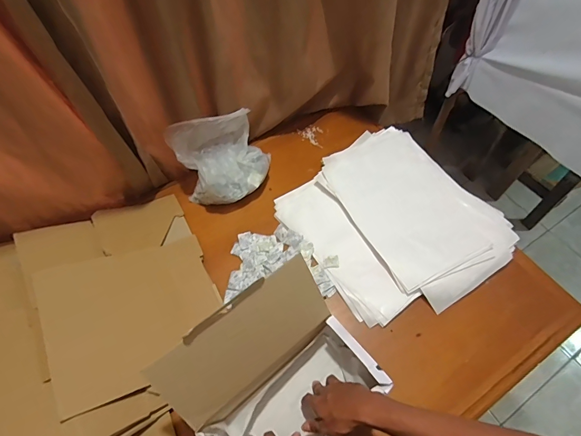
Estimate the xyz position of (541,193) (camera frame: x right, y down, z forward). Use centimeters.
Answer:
(110.6, -10.8, 159.5)

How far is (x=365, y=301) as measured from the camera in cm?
72.9

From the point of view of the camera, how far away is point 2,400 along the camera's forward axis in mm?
557

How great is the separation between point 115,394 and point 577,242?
6.210ft

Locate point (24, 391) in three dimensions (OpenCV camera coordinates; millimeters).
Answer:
(-417, 272, 567)

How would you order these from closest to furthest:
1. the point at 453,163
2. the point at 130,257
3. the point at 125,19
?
the point at 125,19
the point at 130,257
the point at 453,163

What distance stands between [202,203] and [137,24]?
1.302ft

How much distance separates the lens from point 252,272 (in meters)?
0.772

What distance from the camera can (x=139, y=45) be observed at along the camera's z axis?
0.643 meters

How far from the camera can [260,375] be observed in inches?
23.73

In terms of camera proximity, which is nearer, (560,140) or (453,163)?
(560,140)

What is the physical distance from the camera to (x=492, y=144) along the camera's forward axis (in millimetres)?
1573

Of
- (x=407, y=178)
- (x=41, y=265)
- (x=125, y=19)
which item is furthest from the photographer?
(x=407, y=178)

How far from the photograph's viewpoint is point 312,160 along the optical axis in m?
0.971

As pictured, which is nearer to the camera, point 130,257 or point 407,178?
point 130,257

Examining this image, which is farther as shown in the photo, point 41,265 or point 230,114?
point 230,114

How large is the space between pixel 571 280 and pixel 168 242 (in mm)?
1700

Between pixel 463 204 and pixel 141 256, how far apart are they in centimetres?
72.6

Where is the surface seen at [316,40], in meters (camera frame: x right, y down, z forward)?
(0.058, -0.397, 0.809)

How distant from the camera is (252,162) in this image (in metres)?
0.858

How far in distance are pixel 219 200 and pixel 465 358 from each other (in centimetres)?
60.0

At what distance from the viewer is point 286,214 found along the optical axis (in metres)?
0.842

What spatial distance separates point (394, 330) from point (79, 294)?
60.6 cm
